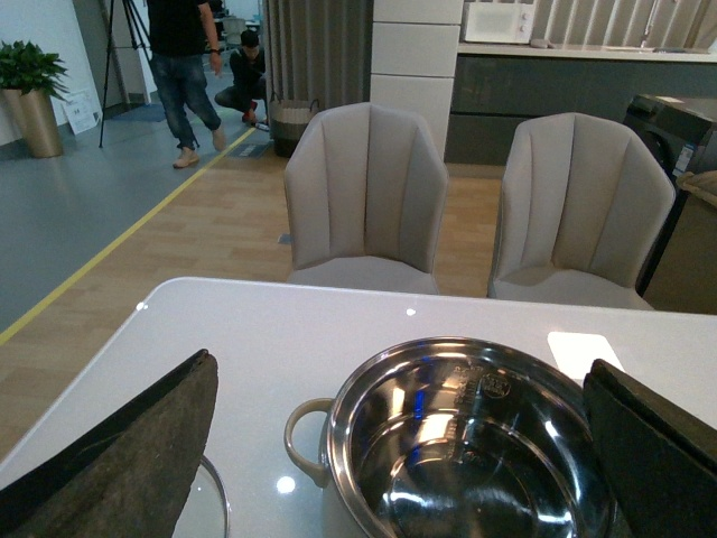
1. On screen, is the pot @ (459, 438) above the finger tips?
no
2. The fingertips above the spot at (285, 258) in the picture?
no
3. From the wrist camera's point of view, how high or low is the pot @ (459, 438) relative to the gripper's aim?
down 30.1 cm
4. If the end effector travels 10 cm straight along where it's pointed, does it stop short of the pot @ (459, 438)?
yes
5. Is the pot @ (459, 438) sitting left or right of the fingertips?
right
